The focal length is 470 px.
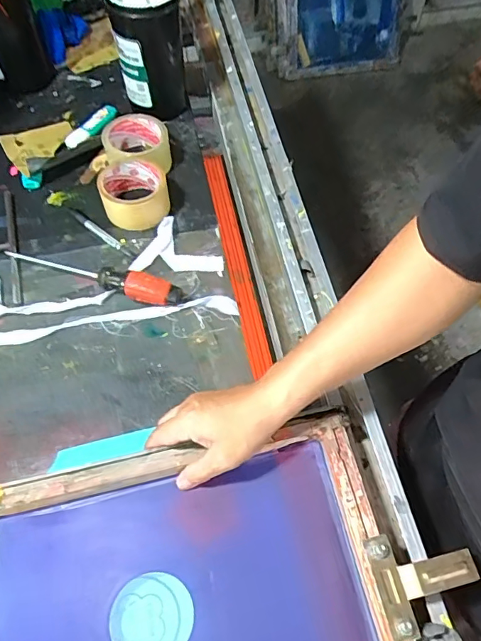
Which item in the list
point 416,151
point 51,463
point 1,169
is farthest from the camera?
point 416,151

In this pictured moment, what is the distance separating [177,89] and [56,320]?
1.634 ft

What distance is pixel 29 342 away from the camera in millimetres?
581

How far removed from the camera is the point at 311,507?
1.491 feet

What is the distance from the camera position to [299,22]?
235.5 centimetres

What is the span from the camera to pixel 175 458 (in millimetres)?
461

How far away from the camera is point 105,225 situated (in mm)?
674

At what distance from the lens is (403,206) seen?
1.88 m

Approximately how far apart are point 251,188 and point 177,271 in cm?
18.3

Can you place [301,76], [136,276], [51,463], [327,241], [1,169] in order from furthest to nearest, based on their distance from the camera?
[301,76], [327,241], [1,169], [136,276], [51,463]

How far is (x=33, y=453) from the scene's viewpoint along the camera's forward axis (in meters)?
0.50

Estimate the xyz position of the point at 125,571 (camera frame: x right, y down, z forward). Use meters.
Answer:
(-0.108, 0.237, 0.427)

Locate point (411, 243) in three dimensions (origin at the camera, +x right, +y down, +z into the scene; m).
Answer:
(0.145, -0.064, 0.402)

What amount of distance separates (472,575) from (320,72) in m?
2.49

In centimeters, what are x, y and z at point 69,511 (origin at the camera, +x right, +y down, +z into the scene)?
(-17.0, 19.1, 45.9)

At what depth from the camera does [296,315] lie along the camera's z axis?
2.004ft

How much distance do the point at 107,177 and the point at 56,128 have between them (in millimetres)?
156

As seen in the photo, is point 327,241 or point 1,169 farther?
point 327,241

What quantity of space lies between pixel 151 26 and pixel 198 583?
28.30 inches

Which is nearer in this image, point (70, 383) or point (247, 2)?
point (70, 383)

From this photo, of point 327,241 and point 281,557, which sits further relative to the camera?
point 327,241

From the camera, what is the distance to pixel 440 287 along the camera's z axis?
391 millimetres

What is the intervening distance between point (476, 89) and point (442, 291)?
2.18m
